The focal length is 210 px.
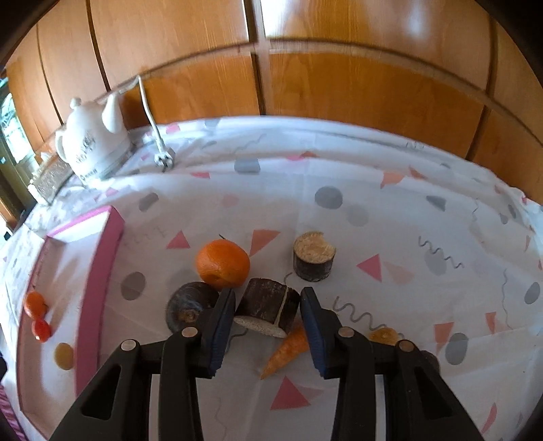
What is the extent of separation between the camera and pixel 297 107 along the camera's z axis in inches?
11.21

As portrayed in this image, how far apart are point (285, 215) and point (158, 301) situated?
14.4 cm

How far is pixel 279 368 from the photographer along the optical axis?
12.2 centimetres

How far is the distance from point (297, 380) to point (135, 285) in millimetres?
163

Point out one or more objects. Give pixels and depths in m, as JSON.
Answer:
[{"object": "orange", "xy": [223, 263], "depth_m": 0.142}]

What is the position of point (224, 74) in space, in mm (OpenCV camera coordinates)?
(-68, -265, 261)

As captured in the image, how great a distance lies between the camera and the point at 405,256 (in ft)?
0.55

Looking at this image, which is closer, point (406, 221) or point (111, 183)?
point (406, 221)

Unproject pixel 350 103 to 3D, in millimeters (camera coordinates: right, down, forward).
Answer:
(127, -202, 251)

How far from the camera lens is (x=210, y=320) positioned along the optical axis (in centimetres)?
8.4

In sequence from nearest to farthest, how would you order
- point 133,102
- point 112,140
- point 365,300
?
point 365,300 → point 112,140 → point 133,102

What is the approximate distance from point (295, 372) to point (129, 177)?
0.31 meters

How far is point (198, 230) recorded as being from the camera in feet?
0.66

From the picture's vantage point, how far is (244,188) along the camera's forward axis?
22.6 cm

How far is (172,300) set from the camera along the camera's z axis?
13.5cm

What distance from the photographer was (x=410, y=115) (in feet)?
0.74

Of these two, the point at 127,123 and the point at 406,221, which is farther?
the point at 127,123

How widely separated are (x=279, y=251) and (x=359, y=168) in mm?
124
